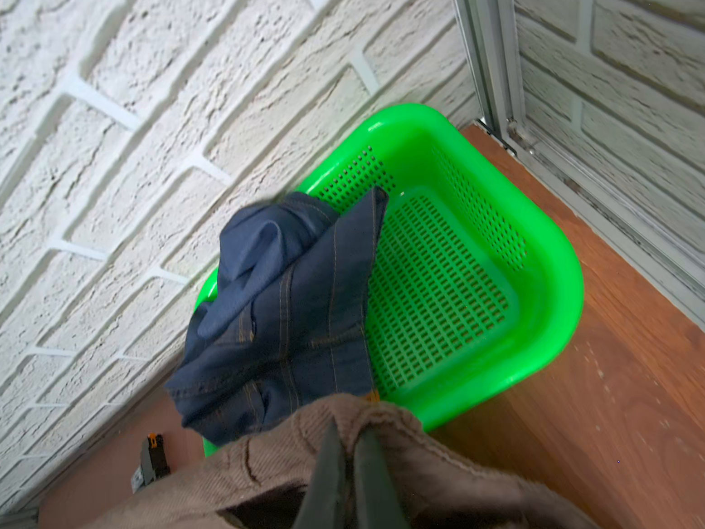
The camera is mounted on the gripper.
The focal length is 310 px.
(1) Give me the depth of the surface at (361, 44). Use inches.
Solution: Around 10.6 inches.
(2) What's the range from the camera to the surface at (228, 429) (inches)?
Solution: Maybe 11.9 inches.
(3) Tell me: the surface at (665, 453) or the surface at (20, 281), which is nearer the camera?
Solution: Should be the surface at (665, 453).
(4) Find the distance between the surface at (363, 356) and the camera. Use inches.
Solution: Depth: 12.9 inches.
